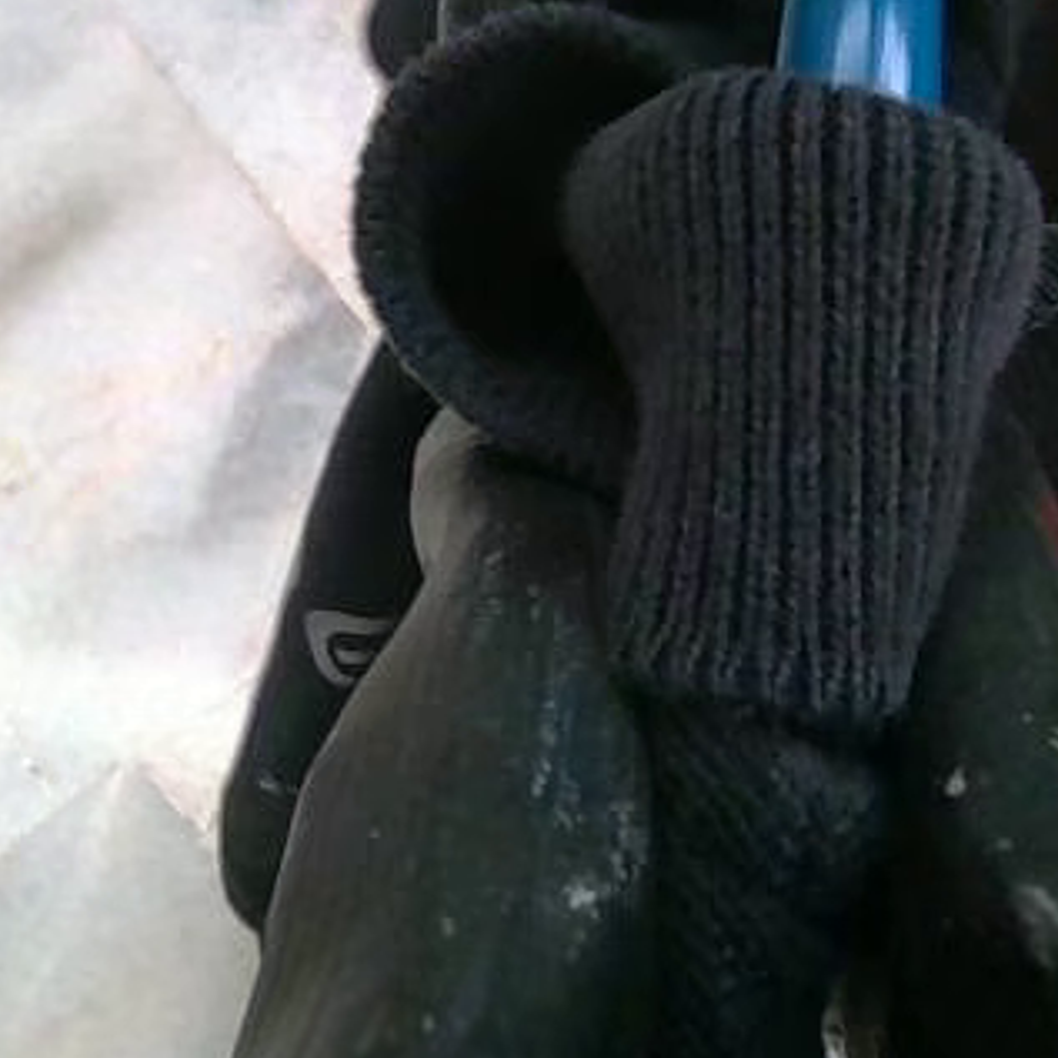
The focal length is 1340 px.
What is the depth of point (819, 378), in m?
0.06
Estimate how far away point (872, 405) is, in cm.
6.1
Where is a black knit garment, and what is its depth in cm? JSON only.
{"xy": [802, 251], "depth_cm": 6.1}
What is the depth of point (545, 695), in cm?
6.1
